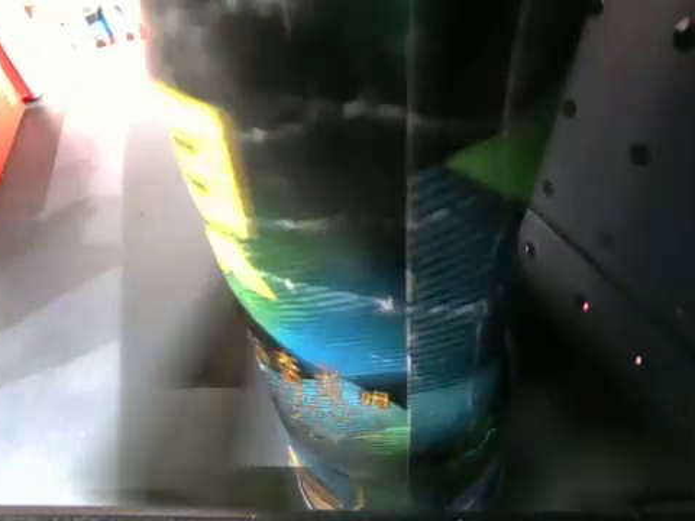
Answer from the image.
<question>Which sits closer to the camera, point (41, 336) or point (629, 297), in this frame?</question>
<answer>Point (629, 297).</answer>
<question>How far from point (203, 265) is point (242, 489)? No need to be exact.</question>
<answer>I'd say 117 millimeters.</answer>
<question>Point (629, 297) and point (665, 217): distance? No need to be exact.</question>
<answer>The distance is about 24 millimeters.</answer>
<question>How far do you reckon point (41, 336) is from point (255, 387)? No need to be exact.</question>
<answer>That's roughly 110 millimeters.</answer>
